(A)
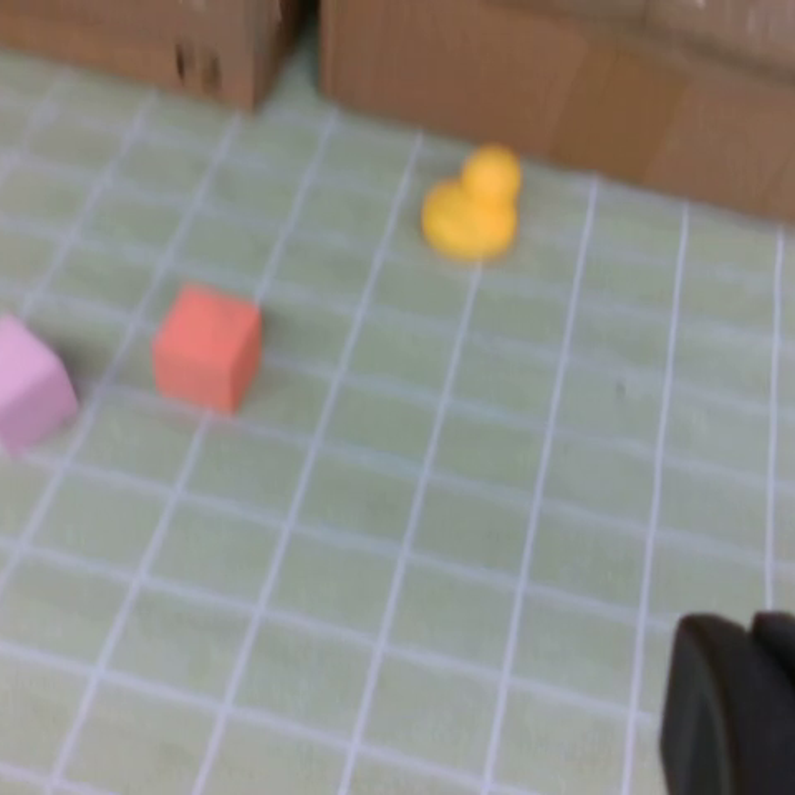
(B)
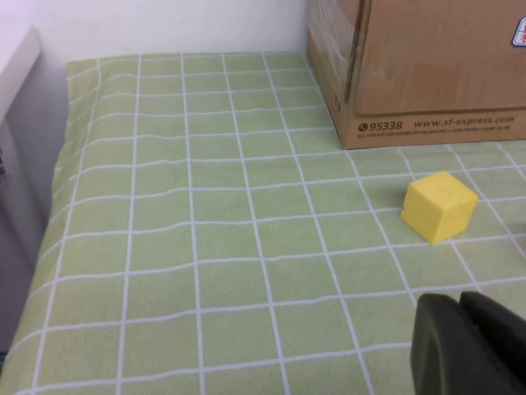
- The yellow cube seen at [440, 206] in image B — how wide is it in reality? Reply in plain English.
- roughly 5.6 centimeters
